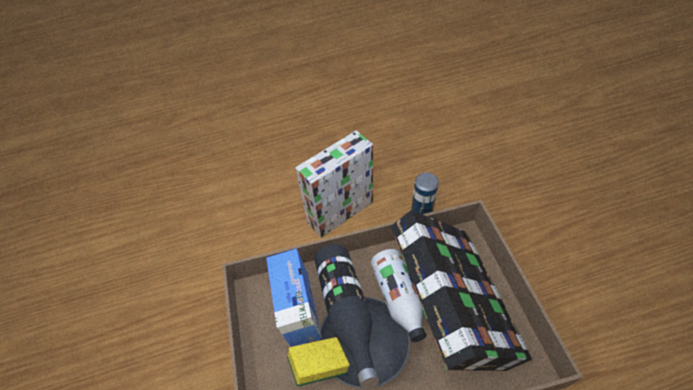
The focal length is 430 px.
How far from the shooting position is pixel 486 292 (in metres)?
0.84

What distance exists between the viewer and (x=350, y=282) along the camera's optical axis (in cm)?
81.4

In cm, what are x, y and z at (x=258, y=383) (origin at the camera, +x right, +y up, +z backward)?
(-17.5, -37.2, -83.4)

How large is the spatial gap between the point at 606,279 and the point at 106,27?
6.144ft

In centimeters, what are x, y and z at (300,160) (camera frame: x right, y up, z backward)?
(-13.0, 9.6, -119.0)

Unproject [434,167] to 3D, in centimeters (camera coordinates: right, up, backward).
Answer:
(23.5, 7.4, -115.2)

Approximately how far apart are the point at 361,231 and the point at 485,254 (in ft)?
0.96

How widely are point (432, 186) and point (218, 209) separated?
1.788 feet

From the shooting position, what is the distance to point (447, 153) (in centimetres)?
117.9

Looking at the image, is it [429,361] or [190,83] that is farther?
[190,83]

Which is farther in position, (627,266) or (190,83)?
(190,83)

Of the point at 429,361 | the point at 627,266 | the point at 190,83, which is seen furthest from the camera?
the point at 190,83

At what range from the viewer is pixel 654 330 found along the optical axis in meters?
0.87

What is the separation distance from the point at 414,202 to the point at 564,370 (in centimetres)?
44.1

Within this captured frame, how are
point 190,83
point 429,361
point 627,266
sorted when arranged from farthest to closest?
1. point 190,83
2. point 627,266
3. point 429,361

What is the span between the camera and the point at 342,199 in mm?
982

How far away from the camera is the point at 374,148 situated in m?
1.20

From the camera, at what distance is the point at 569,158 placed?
1.15 m

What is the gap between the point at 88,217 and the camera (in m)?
1.10

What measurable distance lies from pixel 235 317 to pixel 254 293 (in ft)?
0.25

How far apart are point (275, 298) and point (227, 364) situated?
20.3 cm

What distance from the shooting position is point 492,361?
730mm
